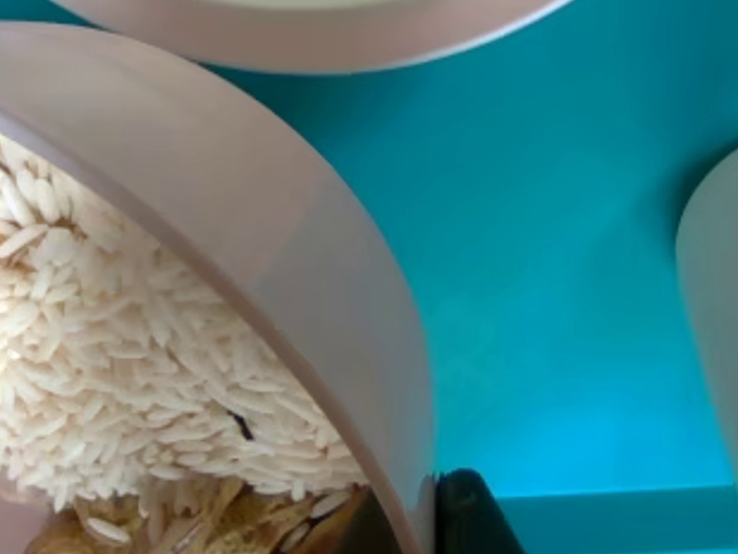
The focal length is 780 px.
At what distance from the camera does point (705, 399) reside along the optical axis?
206 millimetres

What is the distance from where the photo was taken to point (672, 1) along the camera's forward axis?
156mm

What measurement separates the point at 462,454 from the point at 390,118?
10.1cm

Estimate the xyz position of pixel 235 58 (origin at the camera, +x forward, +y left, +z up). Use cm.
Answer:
(15.3, 2.6, 4.3)

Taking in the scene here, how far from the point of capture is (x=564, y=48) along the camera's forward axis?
16.4cm

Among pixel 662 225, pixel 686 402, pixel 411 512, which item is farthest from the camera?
pixel 686 402

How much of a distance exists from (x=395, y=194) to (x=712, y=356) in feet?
0.266

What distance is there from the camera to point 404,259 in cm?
19.4

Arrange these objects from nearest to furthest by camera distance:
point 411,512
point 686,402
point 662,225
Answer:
point 411,512 → point 662,225 → point 686,402

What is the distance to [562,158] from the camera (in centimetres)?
17.7

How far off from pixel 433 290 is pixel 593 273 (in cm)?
4.0

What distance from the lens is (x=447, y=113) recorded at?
0.175 m

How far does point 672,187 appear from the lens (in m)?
0.177

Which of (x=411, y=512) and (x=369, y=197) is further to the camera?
(x=369, y=197)

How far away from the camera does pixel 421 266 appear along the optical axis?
195 millimetres

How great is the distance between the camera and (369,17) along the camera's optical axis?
15.0cm

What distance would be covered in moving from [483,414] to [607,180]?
0.075 meters

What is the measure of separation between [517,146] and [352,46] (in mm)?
48

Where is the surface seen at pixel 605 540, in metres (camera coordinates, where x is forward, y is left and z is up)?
(0.220, -0.067, -0.075)

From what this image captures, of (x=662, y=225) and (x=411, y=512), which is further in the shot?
(x=662, y=225)

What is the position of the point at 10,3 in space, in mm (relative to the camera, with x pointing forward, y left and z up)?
(175, 79, 61)

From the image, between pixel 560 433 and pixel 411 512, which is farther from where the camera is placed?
pixel 560 433

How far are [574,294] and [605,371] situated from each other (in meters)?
0.026
